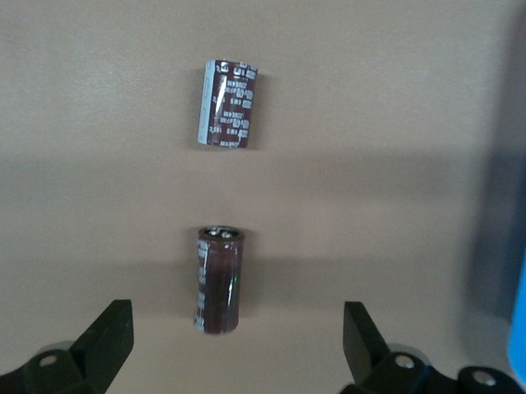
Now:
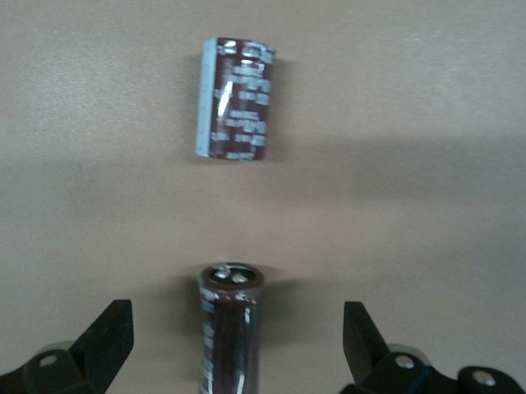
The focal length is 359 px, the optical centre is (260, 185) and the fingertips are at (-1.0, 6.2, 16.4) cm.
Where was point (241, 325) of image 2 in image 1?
[227, 267]
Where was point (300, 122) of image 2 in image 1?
[275, 121]
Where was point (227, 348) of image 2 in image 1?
[215, 284]
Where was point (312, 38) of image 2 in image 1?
[286, 59]
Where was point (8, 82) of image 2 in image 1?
[58, 83]
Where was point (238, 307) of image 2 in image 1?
[225, 255]
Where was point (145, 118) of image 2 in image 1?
[160, 114]
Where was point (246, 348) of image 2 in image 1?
[230, 283]
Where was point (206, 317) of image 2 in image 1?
[200, 261]
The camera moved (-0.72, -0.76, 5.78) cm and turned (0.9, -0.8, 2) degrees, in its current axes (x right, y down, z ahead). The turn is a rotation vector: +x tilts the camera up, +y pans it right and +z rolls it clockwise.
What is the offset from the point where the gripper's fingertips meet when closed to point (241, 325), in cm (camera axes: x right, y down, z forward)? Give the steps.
In image 1: (227, 267)
Lens distortion: small
Corrected for the turn = (227, 267) rotated by (-0.9, 0.8, -2) degrees = (235, 274)
Parallax in y = 274 − 325 = -51 px
Pixels from centre = 274 − 185 = 89 px
Depth = (focal length × move down − pixels from centre × move ahead) / parallax = (359 × (-0.76) − 89 × 5.78) / (-51) = (-272.84 − 514.42) / (-51) = -787.26 / (-51) = 15.4 cm
Right of the camera = (x − centre x) × depth / focal length = (241 − 260) × 15.4 / 359 = -0.8 cm
Down from the camera = (y − centre y) × depth / focal length = (325 − 185) × 15.4 / 359 = 6.0 cm
From the fingertips = (right, down, depth) − fingertips = (-0.8, 6.0, 15.4) − (-1.0, 6.2, 16.4) = (0.2, -0.2, -1.0) cm
Would the fingertips close on that exact spot? yes
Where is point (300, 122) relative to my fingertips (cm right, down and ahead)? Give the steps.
In image 1: (275, 121)
Lens distortion: small
Corrected for the turn = (275, 121) rotated by (-0.9, 0.8, -2) degrees = (278, 126)
Parallax in x = 278 − 300 = -22 px
Pixels from centre = 278 − 260 = 18 px
Depth = (focal length × move right − pixels from centre × move ahead) / parallax = (359 × (-0.72) − 18 × 5.78) / (-22) = (-258.48 − 104.04) / (-22) = -362.52 / (-22) = 16.5 cm
Right of the camera = (x − centre x) × depth / focal length = (300 − 260) × 16.5 / 359 = 1.8 cm
Down from the camera = (y − centre y) × depth / focal length = (122 − 185) × 16.5 / 359 = -2.9 cm
From the fingertips = (right, down, depth) − fingertips = (1.8, -2.9, 16.5) − (-1.0, 6.2, 16.4) = (2.8, -9.1, 0.1) cm
Would the fingertips close on that exact spot? no
